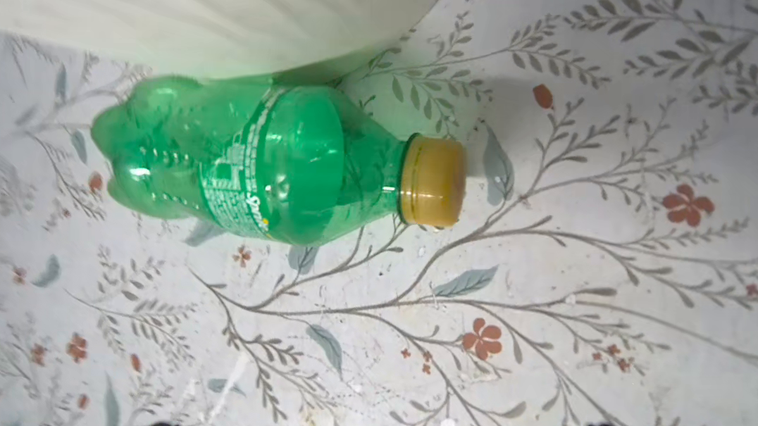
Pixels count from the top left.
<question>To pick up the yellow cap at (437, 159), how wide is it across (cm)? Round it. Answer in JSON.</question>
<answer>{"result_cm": 2}</answer>
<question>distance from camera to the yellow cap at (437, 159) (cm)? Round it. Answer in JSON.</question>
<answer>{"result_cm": 16}</answer>
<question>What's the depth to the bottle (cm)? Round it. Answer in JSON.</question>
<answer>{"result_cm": 17}</answer>
